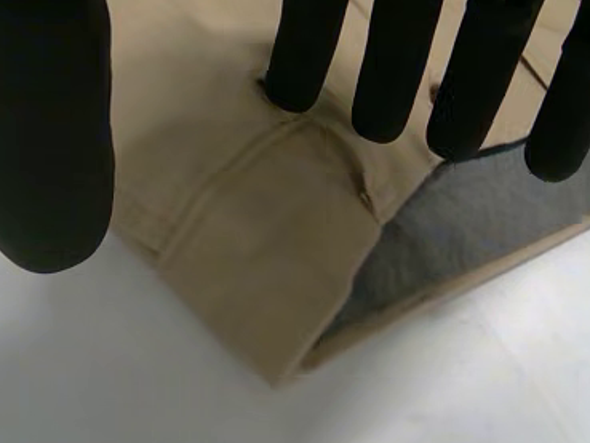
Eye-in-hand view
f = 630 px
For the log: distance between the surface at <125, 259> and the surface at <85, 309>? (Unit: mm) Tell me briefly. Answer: Around 16 mm, point to point.
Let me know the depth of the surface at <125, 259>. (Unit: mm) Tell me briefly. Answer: It's 152 mm away.
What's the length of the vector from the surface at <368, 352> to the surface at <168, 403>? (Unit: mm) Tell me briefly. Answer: Roughly 57 mm.
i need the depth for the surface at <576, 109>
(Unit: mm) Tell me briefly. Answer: Close to 137 mm.
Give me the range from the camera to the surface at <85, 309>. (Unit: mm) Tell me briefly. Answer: About 141 mm.
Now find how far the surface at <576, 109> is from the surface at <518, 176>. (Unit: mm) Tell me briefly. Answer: I'd say 118 mm.
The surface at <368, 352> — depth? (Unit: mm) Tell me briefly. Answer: I'd estimate 169 mm.
